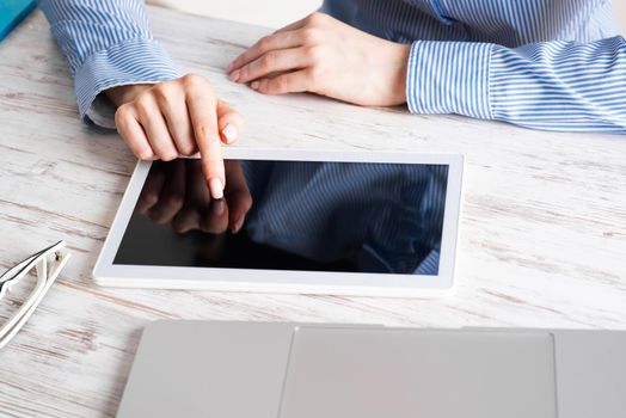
how far the tablet computer at pixel (290, 223) from the surface at (580, 337)
Measure in centimeters. Answer in JSON.
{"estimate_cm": 22.2}

How far into the scene is the tablet computer, counting from the camera in centimeters? Answer in JSON.
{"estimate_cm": 95.3}

Tell me the distance from the viewpoint to the surface at (566, 20). Measure in centimeters. Answer in JSON.
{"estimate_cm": 115.0}

Need depth of the surface at (580, 337) from the camera. Measure in centimeters. Answer in JSON.
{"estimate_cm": 85.2}

